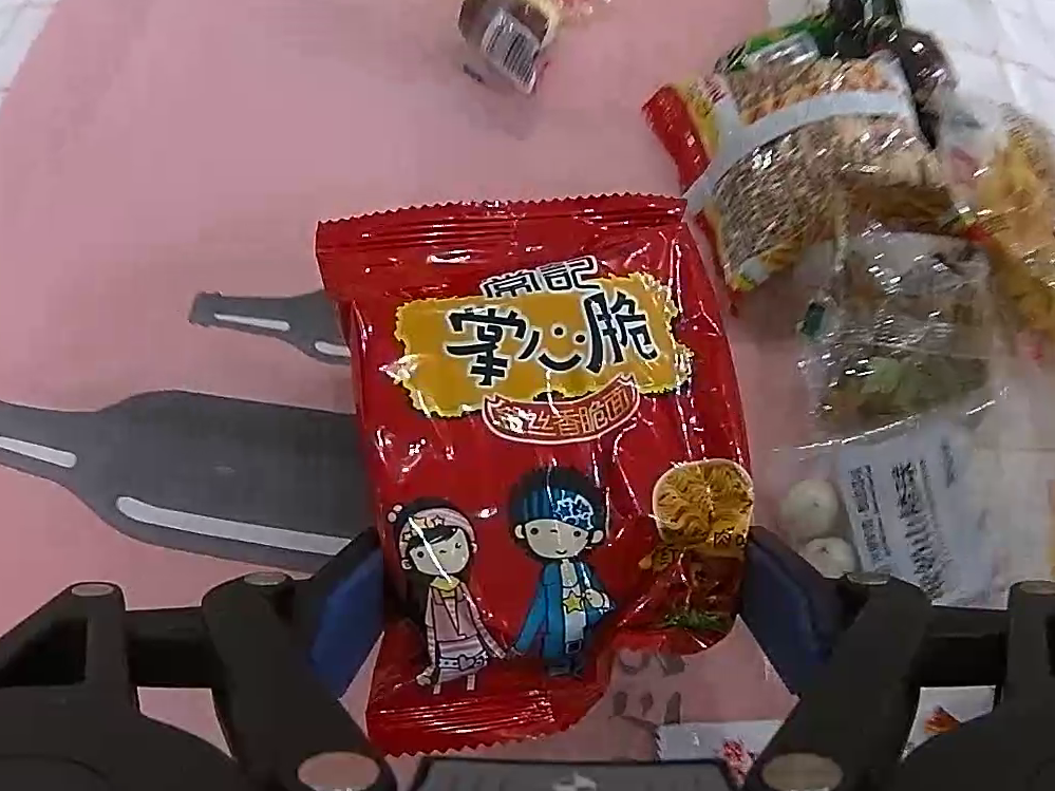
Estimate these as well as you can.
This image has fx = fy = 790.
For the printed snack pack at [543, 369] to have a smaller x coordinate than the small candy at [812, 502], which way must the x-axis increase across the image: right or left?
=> Right.
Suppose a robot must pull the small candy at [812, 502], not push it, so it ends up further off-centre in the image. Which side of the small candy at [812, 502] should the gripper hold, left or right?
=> Right.
